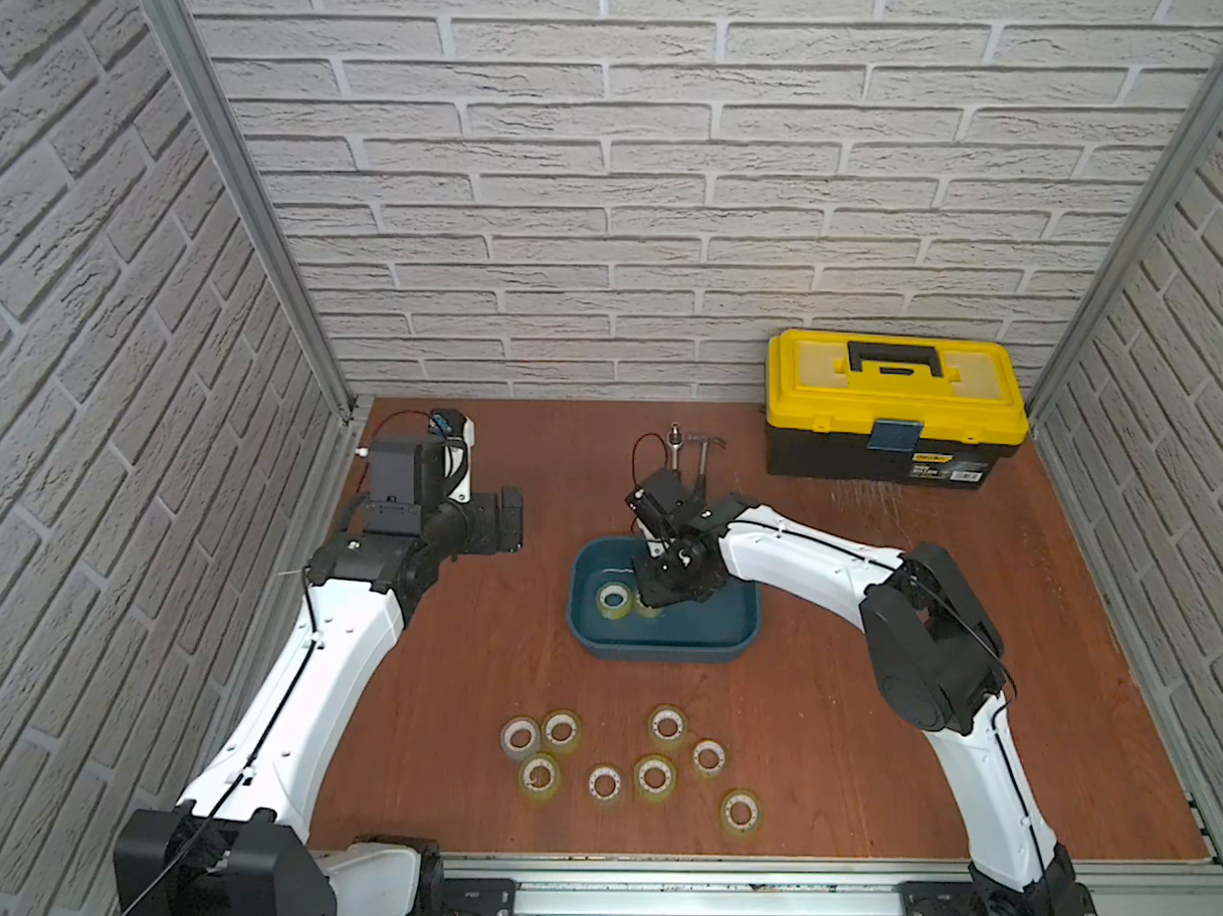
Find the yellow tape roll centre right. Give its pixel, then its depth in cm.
(708, 756), 86.3 cm
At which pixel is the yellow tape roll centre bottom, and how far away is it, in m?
(655, 776), 0.846 m
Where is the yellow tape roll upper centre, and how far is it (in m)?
(667, 722), 0.885 m
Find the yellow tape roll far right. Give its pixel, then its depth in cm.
(614, 613), 98.1 cm
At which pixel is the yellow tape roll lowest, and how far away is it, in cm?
(741, 810), 82.8 cm
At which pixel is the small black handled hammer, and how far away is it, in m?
(706, 440), 1.175 m
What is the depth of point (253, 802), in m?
0.416
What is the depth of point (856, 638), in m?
0.967
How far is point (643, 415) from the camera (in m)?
1.225
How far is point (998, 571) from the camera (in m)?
1.044
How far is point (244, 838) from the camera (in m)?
0.395
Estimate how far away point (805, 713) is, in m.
0.893
